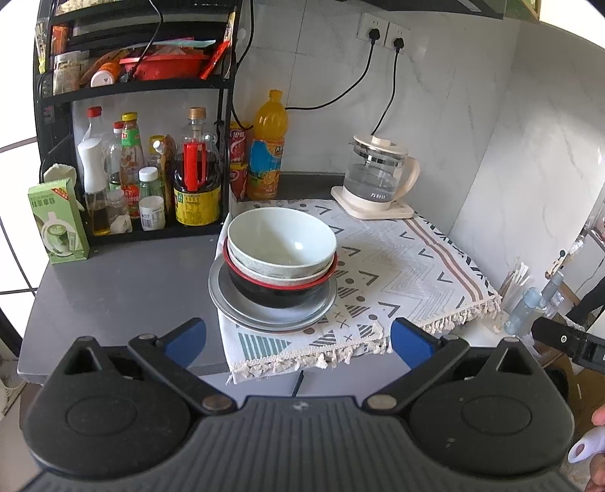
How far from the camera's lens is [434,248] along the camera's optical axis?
703 millimetres

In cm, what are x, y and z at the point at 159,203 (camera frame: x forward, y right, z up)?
(53.7, -29.4, 10.4)

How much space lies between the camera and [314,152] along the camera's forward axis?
803mm

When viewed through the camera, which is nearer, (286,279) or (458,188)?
(286,279)

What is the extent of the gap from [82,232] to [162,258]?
0.189 meters

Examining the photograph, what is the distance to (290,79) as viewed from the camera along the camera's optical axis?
24.91 inches

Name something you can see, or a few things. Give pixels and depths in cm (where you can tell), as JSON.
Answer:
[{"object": "black rack", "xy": [141, 86], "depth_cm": 37.8}, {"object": "orange drink bottle", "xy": [269, 148], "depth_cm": 64.8}, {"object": "pale green bowl", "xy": [282, 237], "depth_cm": 46.7}, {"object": "glass kettle", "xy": [378, 178]}, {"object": "patterned cloth", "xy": [397, 265], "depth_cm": 61.5}, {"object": "green carton", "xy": [57, 223], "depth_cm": 38.8}]

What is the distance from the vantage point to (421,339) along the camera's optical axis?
0.363 ft

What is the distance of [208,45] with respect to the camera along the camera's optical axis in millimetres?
421

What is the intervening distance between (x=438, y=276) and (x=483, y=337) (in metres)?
0.517

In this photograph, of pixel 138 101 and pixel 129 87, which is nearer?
pixel 129 87

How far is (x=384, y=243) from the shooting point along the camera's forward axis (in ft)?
2.219

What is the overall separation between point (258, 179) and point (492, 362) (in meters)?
0.686

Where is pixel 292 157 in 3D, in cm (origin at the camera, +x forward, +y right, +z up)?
(79.0, -2.0, 27.8)

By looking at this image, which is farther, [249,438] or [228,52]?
[228,52]

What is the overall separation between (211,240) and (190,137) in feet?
0.723

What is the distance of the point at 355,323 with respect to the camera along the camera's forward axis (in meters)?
0.463

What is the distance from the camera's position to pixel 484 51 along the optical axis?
2.314 feet
